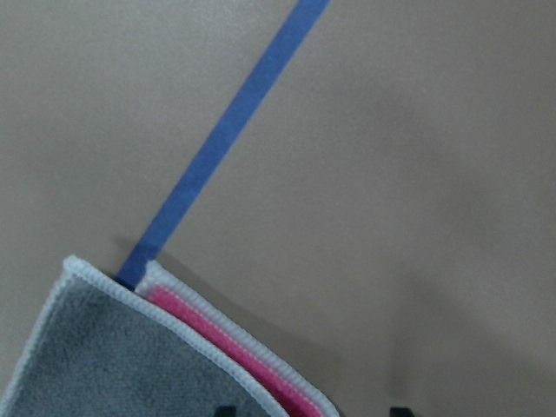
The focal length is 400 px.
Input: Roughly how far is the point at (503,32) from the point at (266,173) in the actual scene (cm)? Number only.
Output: 10.2
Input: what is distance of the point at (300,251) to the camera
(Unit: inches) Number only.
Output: 6.4
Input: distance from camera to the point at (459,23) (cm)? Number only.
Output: 14.8
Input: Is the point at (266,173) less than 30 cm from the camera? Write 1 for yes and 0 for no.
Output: 1
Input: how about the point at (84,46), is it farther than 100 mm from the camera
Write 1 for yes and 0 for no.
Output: 1
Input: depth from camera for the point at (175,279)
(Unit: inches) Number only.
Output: 6.7
